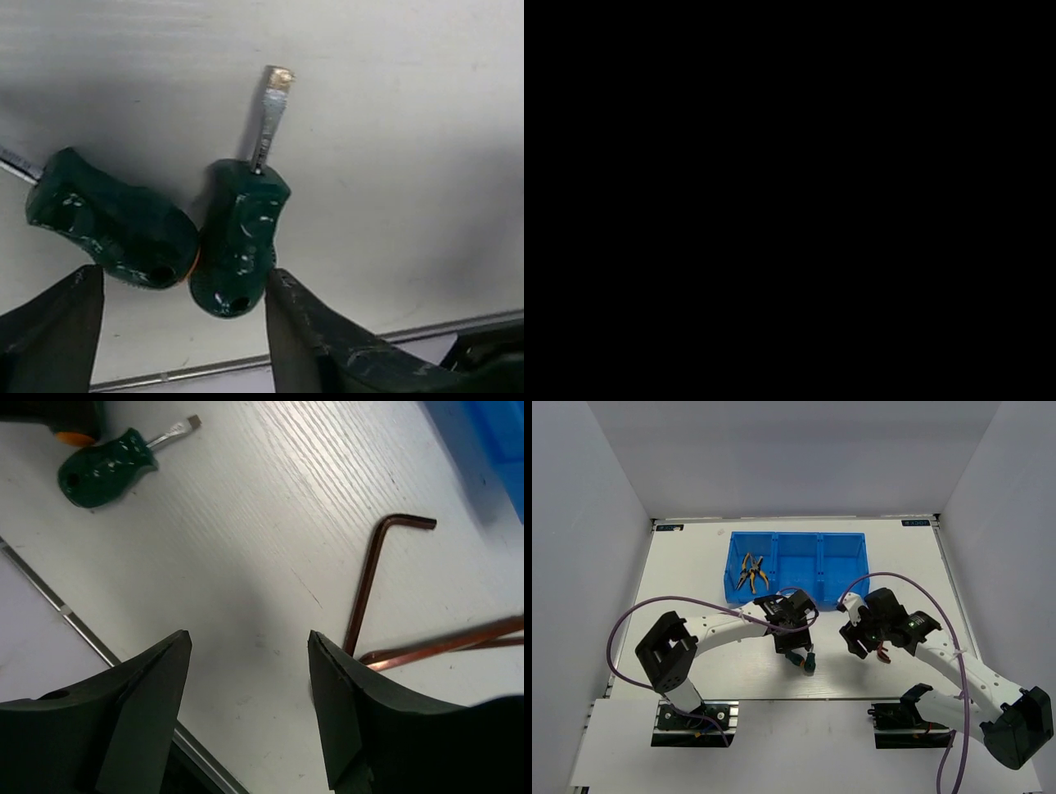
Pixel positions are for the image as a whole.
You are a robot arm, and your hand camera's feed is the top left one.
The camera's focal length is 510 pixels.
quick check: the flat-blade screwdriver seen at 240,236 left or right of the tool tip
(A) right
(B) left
(A) right
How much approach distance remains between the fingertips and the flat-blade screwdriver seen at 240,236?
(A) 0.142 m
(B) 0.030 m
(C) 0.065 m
(B) 0.030 m
